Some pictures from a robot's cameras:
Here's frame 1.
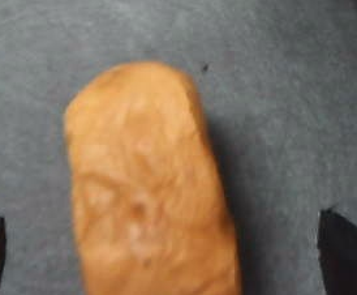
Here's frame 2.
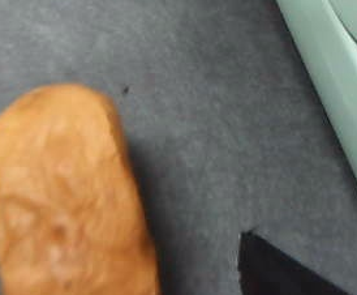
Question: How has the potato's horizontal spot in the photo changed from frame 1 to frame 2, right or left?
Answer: left

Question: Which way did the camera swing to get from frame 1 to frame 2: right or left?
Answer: right

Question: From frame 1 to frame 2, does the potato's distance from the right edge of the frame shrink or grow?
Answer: grow

